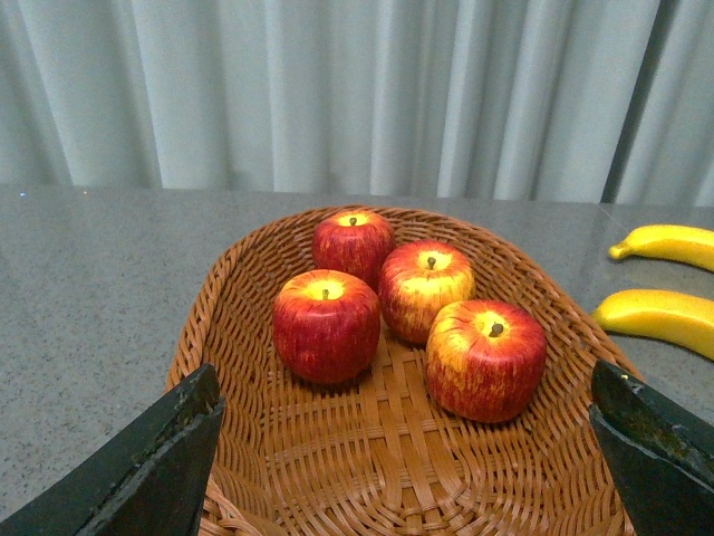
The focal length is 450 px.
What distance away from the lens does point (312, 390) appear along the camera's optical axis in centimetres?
29.2

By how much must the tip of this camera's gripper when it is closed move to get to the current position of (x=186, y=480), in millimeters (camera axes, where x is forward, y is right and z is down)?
(-21, -40, 16)

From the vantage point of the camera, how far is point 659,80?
1.887ft

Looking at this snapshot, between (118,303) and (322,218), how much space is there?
0.197m

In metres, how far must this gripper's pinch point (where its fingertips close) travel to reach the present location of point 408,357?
0.226

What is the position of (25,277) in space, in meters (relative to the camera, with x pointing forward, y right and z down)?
(0.430, -0.324, 0.003)

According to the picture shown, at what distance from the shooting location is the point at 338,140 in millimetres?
658

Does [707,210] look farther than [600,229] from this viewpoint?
Yes

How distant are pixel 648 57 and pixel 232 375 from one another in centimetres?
64.5

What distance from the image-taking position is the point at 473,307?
0.896 ft

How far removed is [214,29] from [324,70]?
15.5cm

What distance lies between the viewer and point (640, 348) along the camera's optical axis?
356mm

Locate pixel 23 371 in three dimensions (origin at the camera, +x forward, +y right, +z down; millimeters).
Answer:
(317, -239, 69)

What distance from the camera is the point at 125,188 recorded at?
0.659m

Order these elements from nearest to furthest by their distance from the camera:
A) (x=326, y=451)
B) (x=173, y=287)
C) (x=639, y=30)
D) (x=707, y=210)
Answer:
(x=326, y=451), (x=173, y=287), (x=639, y=30), (x=707, y=210)

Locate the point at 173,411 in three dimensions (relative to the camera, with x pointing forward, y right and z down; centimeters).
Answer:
(7.9, -3.3, 2.4)

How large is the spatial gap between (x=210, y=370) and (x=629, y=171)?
71.4 cm

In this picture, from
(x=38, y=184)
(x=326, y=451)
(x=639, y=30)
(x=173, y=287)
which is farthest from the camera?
(x=38, y=184)

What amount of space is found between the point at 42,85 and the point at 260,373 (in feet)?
1.931

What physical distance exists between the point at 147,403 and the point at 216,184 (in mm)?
446

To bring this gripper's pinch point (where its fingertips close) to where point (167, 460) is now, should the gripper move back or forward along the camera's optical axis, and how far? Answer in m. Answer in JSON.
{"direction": "back", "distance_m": 0.028}

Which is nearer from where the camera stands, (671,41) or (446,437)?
(446,437)

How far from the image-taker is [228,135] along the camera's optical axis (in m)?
0.664

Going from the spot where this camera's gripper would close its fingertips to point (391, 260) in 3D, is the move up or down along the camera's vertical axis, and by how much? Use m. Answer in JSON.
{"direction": "up", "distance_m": 0.032}

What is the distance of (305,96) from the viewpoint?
599 millimetres

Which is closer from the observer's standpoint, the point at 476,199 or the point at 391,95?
the point at 391,95

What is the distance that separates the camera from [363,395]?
288 millimetres
